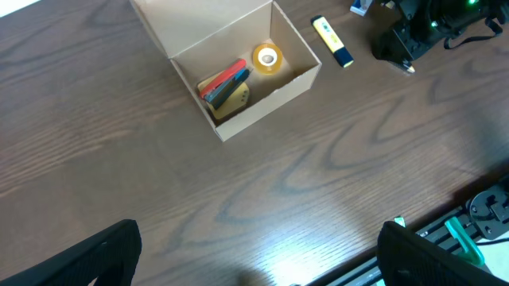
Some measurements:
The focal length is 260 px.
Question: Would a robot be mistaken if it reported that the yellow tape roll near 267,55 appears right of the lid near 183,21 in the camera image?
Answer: No

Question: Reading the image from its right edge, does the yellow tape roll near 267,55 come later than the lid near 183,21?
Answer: No

